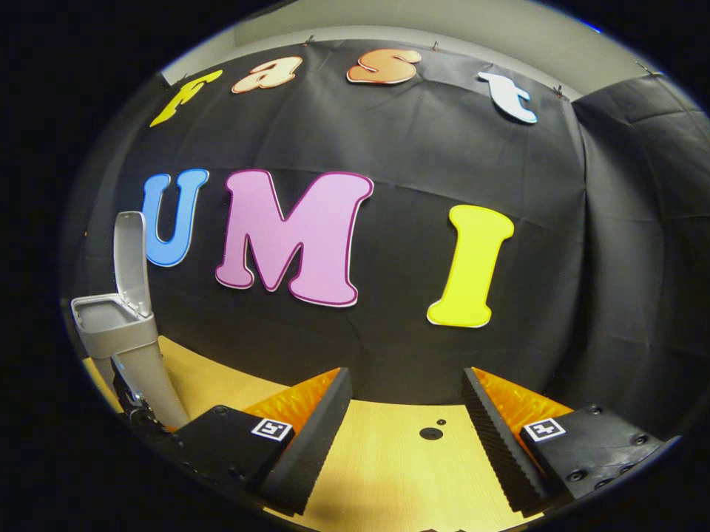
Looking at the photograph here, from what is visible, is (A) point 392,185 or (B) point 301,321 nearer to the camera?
(A) point 392,185

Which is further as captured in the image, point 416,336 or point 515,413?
point 416,336

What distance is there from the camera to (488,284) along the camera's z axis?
0.474 metres

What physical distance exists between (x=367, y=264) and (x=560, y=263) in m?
0.518

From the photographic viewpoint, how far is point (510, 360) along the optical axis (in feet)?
1.622

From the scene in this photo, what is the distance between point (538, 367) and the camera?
19.19 inches

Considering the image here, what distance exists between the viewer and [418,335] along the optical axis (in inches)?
19.93

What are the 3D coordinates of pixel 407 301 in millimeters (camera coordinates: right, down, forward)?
(111, 88, 495)

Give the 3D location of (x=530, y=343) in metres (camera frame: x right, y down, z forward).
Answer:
(0.473, 0.246, 0.482)

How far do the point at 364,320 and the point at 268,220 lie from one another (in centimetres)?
32.5

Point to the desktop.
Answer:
(384,473)

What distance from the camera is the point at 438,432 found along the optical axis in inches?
17.28

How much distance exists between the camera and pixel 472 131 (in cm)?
42.9

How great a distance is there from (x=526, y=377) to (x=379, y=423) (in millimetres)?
470

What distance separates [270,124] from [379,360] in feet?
2.357

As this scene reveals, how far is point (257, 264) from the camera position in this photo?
0.504 m

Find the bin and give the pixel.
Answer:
(120,335)

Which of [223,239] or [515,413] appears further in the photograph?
[223,239]

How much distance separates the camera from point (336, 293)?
0.501m
